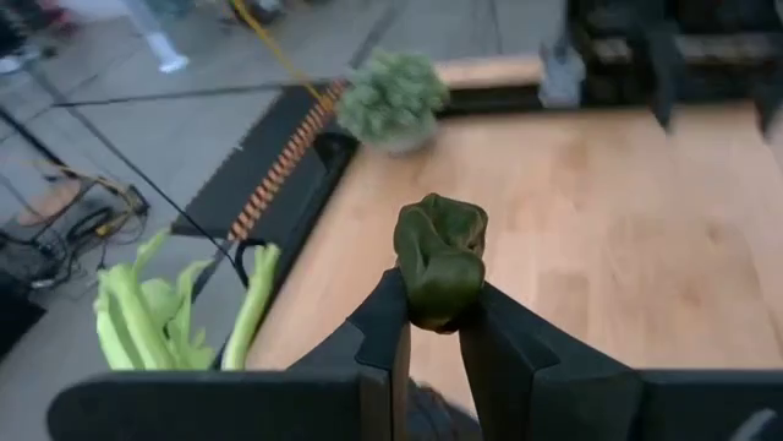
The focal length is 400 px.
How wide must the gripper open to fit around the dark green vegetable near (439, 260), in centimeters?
2.1 cm
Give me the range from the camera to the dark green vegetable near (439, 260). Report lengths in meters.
0.090 m
